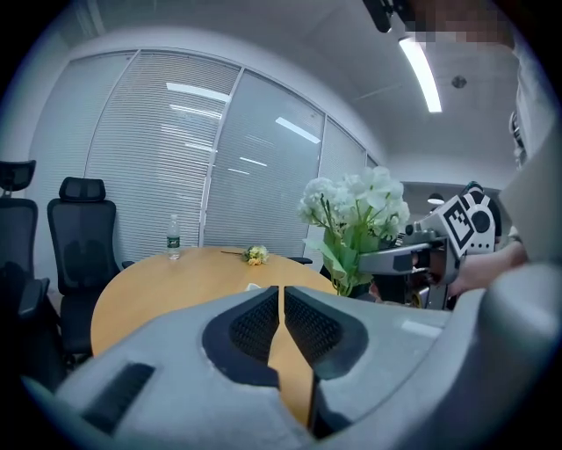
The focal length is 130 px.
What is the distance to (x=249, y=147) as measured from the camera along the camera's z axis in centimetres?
101.9

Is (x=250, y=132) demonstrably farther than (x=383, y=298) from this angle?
Yes

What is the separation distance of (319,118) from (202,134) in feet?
4.413

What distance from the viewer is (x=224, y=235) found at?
3.401 ft

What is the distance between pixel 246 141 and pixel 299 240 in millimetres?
1123

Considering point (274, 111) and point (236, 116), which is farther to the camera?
point (274, 111)

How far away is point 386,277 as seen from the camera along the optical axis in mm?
154

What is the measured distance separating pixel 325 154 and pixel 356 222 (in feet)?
5.387

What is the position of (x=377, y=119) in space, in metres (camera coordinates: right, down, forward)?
(2.189, -2.407, 2.186)

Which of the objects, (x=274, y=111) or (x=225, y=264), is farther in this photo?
(x=274, y=111)

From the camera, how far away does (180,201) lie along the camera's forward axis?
82.6 centimetres

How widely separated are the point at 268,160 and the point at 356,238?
1.158 meters

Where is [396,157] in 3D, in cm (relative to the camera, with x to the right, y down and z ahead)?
(275.9, -158.5, 241.5)

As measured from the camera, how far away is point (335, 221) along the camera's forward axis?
0.522ft

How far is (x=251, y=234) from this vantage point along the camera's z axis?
1158mm

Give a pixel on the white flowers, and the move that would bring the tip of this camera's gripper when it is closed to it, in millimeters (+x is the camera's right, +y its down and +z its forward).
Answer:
(356, 206), offset (78, -72, 33)

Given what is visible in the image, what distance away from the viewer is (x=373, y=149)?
2.161 m

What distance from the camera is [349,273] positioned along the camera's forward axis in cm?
14.9
